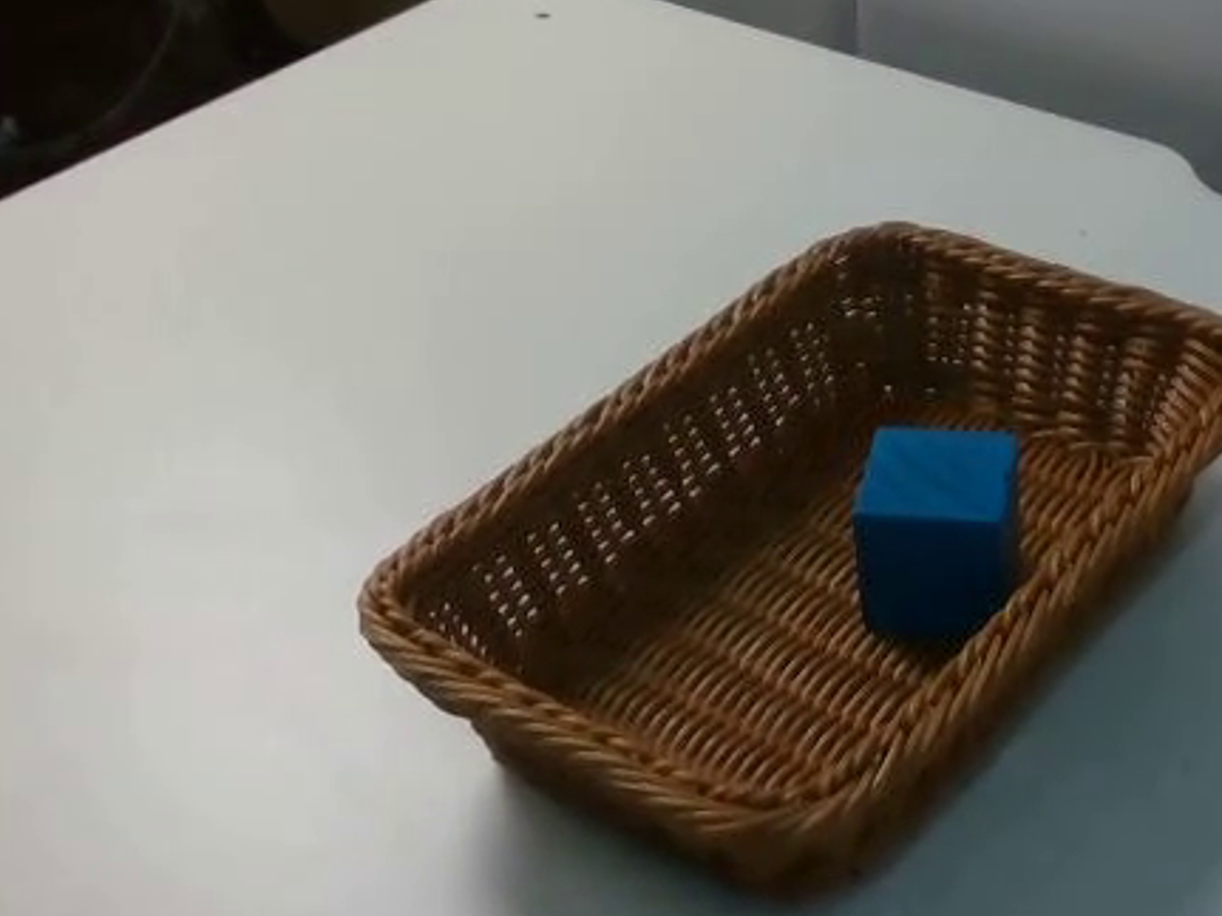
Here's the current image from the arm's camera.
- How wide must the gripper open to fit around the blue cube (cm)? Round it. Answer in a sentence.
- The width of the blue cube is 5 cm.
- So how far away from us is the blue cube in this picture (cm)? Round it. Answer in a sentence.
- The picture puts the blue cube at a depth of 57 cm.
